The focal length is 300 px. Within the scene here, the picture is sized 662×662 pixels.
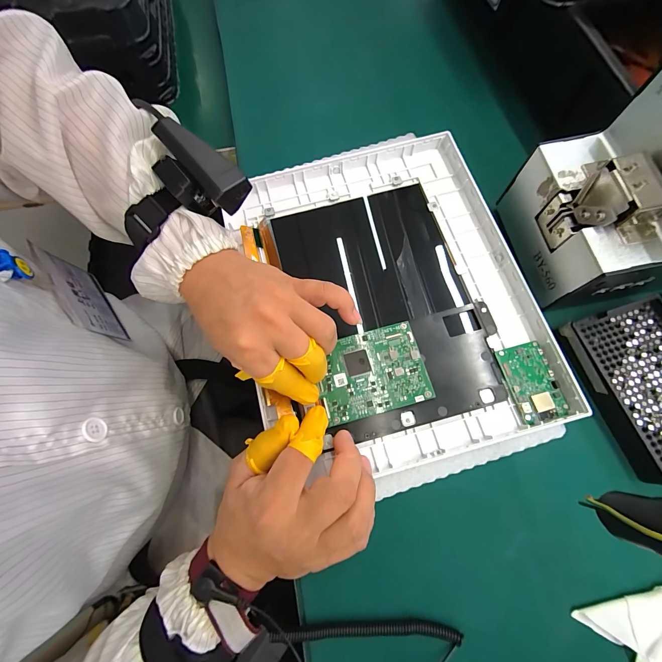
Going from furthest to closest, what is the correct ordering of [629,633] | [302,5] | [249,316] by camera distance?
1. [302,5]
2. [629,633]
3. [249,316]

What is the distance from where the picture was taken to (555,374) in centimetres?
25.6

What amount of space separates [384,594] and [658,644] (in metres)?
0.19

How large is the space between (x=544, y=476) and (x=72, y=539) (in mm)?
358

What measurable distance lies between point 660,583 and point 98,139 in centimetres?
52.4

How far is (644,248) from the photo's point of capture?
0.721ft

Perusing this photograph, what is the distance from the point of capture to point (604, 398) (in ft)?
0.84

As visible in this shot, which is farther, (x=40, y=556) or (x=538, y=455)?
(x=538, y=455)

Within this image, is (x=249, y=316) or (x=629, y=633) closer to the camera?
(x=249, y=316)

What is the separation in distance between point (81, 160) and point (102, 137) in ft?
0.08

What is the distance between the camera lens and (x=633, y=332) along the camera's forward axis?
27.0 cm

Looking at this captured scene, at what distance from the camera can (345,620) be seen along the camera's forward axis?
0.23m

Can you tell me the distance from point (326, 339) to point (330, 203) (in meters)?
0.18

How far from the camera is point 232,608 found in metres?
0.21

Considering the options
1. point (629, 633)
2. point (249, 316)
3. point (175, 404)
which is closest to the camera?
point (249, 316)

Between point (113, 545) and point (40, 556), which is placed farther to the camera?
point (113, 545)

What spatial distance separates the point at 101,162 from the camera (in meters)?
0.22

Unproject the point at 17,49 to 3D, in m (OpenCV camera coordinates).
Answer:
(-0.214, -0.192, 0.208)

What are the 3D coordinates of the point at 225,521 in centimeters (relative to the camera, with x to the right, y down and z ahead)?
(-7.3, 13.3, 21.2)

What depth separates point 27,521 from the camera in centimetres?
20.5

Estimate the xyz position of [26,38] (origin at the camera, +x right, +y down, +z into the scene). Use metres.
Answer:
(-0.211, -0.202, 0.211)

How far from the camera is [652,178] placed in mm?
209

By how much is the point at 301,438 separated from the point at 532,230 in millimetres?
274
